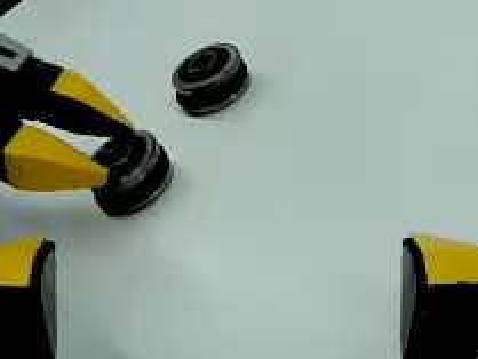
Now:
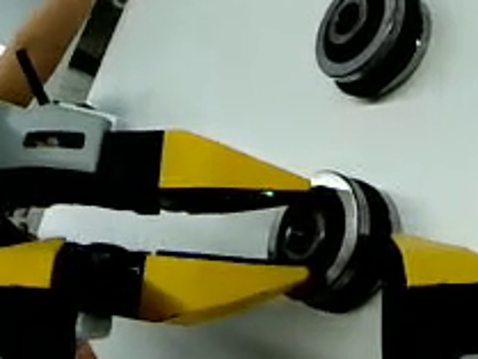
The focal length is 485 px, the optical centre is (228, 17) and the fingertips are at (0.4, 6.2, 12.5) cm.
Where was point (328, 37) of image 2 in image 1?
[185, 66]
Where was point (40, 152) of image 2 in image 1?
out of view
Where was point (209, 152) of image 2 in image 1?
[86, 86]
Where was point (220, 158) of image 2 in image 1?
[90, 92]
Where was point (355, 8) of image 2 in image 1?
[209, 57]
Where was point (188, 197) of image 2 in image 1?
[63, 107]
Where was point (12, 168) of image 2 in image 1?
out of view
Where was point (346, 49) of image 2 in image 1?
[191, 76]
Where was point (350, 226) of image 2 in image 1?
[143, 162]
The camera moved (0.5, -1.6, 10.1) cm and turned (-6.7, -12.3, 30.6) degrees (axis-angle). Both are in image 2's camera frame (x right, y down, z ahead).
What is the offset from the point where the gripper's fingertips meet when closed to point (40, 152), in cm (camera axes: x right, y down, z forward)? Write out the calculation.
Same point in image 1: out of view, so can't triangulate
Estimated depth ≈ 15.5 cm
Right of the camera ≈ -6.6 cm
Down from the camera ≈ 4.7 cm
From the fingertips = (right, down, depth) - fingertips = (-6.6, 4.7, 15.5) - (0.4, 6.2, 12.5) = (-7.0, -1.5, 3.0) cm
Between the fingers? no
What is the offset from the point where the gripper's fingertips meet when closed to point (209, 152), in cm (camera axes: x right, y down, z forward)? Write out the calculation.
Same point in image 1: (86, 86)
Lens distortion: too large to triangulate
Estimated depth ≈ 14.7 cm
Right of the camera = (x - centre x) · depth / focal length = (209 - 228) · 14.7 / 485 = -0.6 cm
Down from the camera = (y - centre y) · depth / focal length = (152 - 17) · 14.7 / 485 = 4.1 cm
From the fingertips = (right, down, depth) - fingertips = (-0.6, 4.1, 14.7) - (0.4, 6.2, 12.5) = (-1.0, -2.1, 2.2) cm
Between the fingers? no
